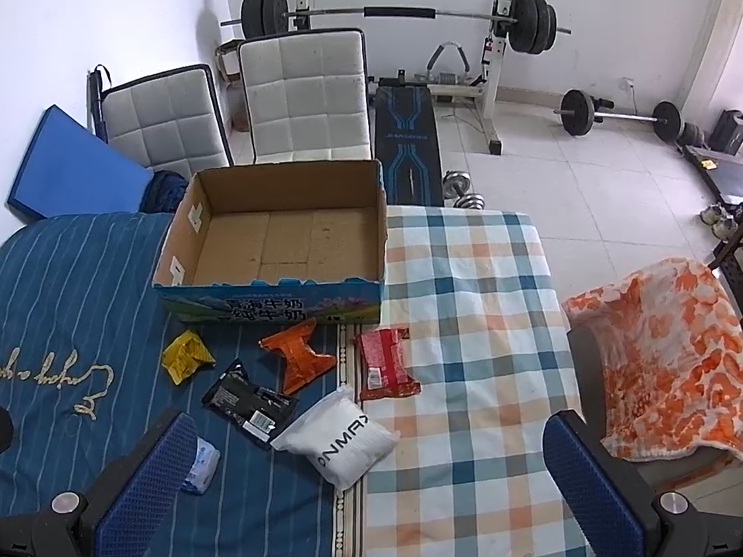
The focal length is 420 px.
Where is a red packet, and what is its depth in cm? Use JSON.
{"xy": [385, 378], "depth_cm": 52.6}
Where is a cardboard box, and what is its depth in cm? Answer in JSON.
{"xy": [262, 241], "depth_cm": 68.4}
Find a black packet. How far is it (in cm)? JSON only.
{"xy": [262, 412], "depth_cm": 51.6}
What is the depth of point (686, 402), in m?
0.48
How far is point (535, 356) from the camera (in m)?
0.55
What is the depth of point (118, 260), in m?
0.67
